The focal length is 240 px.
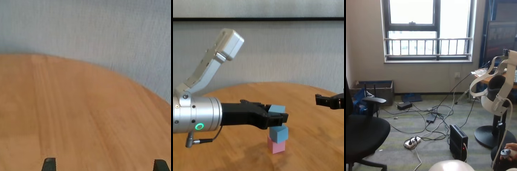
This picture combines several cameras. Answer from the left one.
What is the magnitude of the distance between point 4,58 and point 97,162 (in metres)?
0.314

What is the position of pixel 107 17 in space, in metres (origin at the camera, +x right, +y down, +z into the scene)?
(0.041, -0.124, 0.447)

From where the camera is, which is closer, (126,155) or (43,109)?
(126,155)

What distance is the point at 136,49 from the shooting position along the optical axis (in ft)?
1.516

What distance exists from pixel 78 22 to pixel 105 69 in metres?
0.106

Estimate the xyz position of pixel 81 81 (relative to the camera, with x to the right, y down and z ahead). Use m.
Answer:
(-0.007, -0.006, 0.442)

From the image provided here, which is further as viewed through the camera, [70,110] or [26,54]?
[26,54]

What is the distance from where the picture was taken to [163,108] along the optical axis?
1.279 ft

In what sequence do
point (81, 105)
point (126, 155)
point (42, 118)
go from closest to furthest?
1. point (126, 155)
2. point (42, 118)
3. point (81, 105)

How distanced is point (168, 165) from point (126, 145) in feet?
0.195

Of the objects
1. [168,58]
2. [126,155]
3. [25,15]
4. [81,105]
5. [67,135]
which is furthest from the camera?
[25,15]

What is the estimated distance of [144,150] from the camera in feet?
1.024

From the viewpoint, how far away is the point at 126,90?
0.427 metres

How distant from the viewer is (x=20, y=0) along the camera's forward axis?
477mm

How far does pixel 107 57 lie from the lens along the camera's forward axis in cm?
48.8

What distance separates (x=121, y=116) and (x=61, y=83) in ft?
0.421

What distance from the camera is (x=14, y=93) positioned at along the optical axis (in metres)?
0.400

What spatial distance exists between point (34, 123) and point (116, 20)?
0.786ft

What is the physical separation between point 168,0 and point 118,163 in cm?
28.1

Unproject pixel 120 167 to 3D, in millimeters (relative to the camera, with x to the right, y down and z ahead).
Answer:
(43, 101, 288)

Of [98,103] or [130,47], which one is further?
[130,47]

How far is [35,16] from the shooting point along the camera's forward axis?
19.09 inches

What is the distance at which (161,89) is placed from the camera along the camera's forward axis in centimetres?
49.1
